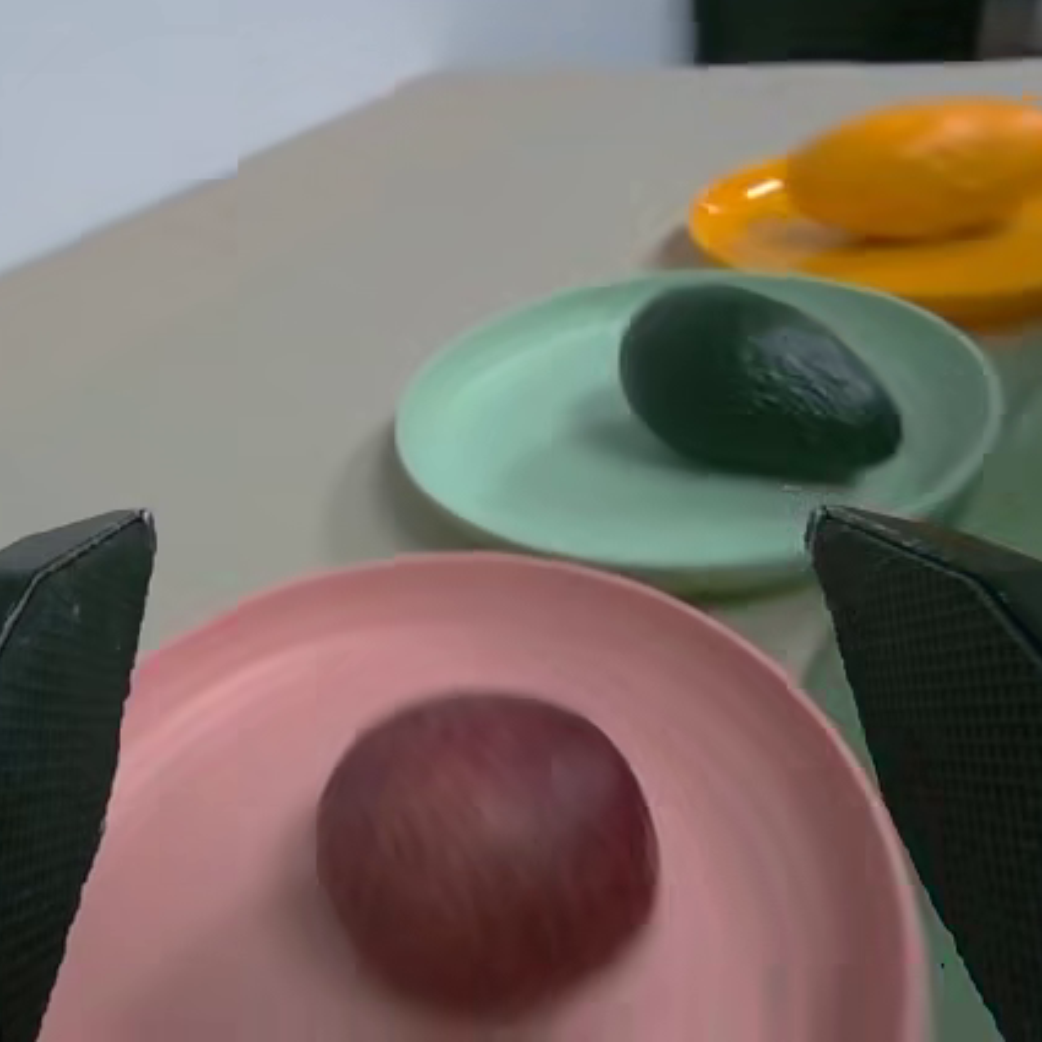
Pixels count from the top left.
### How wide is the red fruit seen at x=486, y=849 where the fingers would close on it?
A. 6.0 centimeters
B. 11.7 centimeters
A.

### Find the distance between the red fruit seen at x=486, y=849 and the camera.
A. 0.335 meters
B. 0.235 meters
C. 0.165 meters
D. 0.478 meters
C.

